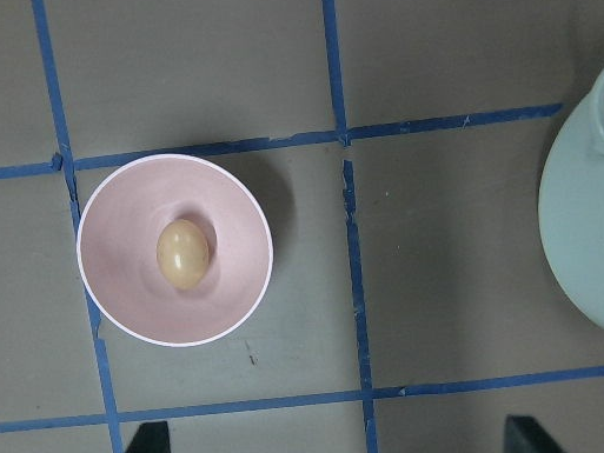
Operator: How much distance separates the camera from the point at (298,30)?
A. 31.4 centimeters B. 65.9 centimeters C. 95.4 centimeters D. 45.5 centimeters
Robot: D
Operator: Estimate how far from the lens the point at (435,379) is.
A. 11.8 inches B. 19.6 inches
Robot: B
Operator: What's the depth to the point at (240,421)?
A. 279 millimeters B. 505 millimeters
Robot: B
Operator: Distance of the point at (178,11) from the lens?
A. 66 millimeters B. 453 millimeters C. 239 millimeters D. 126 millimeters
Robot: B
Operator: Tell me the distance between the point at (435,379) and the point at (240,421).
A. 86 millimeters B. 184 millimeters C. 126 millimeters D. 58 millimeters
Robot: B
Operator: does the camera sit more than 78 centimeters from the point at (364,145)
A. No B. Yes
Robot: A
